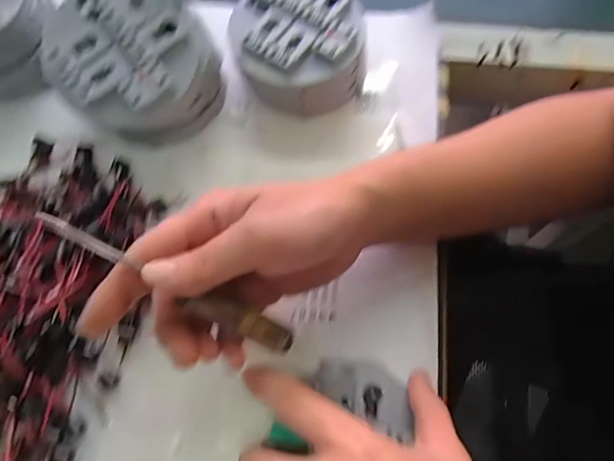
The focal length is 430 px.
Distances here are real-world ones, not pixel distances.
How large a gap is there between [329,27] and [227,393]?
0.266 meters

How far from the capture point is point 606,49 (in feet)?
1.190

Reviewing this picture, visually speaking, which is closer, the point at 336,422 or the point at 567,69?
the point at 336,422

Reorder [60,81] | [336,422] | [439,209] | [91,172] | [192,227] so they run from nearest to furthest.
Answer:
[336,422], [192,227], [439,209], [60,81], [91,172]

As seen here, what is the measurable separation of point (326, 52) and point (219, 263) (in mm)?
181

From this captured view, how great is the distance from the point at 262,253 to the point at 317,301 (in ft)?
0.318

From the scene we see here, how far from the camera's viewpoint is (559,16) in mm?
877

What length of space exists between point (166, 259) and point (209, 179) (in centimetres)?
13.7

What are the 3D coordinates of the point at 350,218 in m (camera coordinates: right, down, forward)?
(0.025, -0.007, 0.243)

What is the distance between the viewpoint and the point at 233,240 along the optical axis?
0.728 feet

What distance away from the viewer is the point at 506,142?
28.4cm

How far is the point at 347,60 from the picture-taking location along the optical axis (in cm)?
32.0

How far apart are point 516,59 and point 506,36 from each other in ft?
0.086

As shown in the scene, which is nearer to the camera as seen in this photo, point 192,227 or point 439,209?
point 192,227

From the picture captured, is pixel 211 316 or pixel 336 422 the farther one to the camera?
pixel 211 316

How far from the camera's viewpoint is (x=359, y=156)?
35.4 centimetres

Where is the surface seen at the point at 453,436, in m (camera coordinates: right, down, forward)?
(0.081, 0.114, 0.228)

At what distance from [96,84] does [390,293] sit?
242mm

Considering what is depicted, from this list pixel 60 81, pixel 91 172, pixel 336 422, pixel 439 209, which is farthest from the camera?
pixel 91 172

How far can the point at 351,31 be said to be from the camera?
31.5 cm

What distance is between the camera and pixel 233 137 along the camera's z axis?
0.358 meters

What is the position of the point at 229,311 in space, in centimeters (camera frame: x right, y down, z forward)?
(-4.2, 4.5, 24.2)

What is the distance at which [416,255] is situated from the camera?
0.997ft
